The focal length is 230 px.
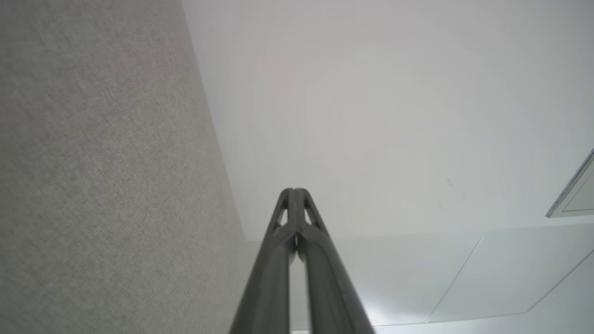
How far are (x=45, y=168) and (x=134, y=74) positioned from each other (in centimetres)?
11.2

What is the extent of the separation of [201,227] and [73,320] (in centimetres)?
17.3

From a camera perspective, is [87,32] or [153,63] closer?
[87,32]

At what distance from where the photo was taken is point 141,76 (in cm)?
21.3

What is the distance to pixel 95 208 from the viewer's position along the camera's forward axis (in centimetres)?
15.7

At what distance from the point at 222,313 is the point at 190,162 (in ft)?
0.845

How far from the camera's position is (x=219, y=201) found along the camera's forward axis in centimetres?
38.7

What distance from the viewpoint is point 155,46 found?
238mm

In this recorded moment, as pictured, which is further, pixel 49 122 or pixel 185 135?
pixel 185 135

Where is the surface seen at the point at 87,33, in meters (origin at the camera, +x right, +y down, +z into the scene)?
(-0.149, -0.091, 0.157)

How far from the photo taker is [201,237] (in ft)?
1.009

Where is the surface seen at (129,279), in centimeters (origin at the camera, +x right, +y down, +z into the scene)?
(-13.6, 9.8, 18.3)

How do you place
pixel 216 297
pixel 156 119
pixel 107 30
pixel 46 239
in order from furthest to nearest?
pixel 216 297, pixel 156 119, pixel 107 30, pixel 46 239

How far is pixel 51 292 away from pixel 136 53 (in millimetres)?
195

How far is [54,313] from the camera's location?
5.02 inches

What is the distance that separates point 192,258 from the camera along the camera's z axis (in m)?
0.279

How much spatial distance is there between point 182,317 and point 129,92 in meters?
0.243

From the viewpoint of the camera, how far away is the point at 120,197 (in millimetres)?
179

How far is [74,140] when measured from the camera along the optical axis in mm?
145

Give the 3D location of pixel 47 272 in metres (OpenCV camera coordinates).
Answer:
(-0.144, 0.066, 0.125)

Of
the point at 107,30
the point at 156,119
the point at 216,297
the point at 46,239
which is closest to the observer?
the point at 46,239

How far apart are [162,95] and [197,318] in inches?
10.85

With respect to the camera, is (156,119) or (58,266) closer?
(58,266)
